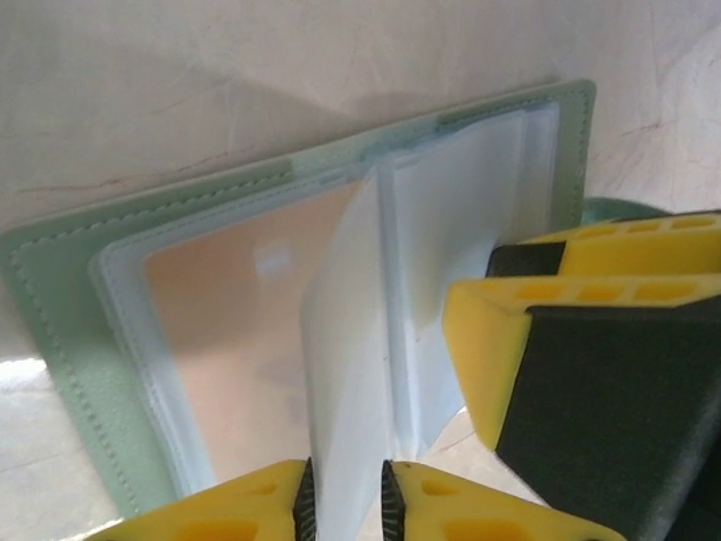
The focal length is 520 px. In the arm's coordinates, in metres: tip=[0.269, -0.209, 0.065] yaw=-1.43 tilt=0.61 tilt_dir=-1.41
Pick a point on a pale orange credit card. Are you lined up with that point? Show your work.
Pale orange credit card: at (235, 302)
Going straight down, the gripper lands at: (249, 378)
Error right in the image: about 0.000 m
Error up in the image: about 0.020 m
Image right, in the arm's axes = (cos(yaw), sin(yaw)) = (cos(-1.43), sin(-1.43)) = (0.140, -0.990)
Image up, in the arm's axes = (-sin(yaw), cos(yaw)) = (0.990, 0.140)
Move = error right * image right + error up * image up = 0.000 * (0.140, -0.990) + 0.020 * (0.990, 0.140) = (0.020, 0.003) m
New position = tip + move = (0.269, -0.209) + (0.020, 0.003) = (0.289, -0.206) m
Length of the move = sqrt(0.020^2 + 0.003^2) = 0.02022 m
Lined up (within 0.02 m)? 0.02022 >= 0.02, so no
